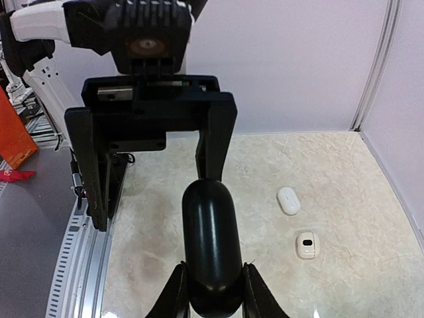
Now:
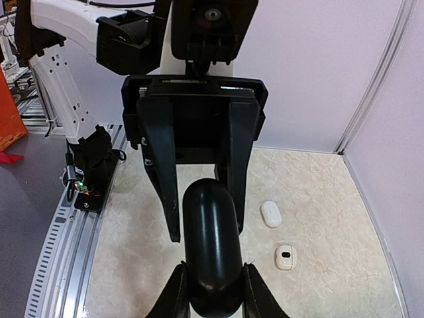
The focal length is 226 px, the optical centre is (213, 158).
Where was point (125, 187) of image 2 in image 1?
[136, 189]
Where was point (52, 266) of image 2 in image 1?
[68, 275]
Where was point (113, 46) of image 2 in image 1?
moved
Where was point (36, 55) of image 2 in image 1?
[26, 70]
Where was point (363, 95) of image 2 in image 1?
[371, 66]
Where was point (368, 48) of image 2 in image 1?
[367, 14]
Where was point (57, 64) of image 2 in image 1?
[49, 76]
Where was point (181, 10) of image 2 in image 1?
moved
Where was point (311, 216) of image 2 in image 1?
[331, 199]
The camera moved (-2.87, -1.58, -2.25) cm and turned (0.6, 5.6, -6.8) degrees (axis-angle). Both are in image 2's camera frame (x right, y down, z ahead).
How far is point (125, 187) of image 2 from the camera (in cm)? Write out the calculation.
Same point in image 1: (136, 189)
Lens distortion: too large to triangulate
Estimated depth ≈ 51.7 cm
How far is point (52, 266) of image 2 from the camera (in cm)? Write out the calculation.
Same point in image 1: (68, 275)
Lens distortion: too large to triangulate
Estimated depth ≈ 34.3 cm
